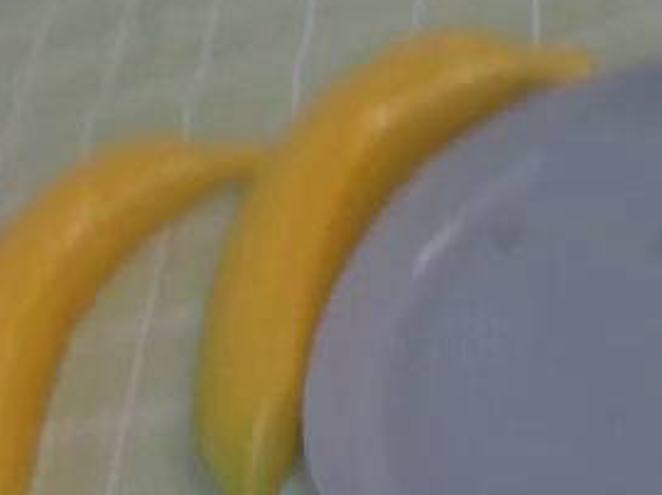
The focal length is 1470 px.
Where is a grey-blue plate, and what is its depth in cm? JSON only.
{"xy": [643, 336], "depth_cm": 40.8}
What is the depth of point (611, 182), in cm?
44.5
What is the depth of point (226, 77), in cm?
57.3
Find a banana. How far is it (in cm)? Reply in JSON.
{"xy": [317, 192], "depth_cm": 46.3}
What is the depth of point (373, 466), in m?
0.415
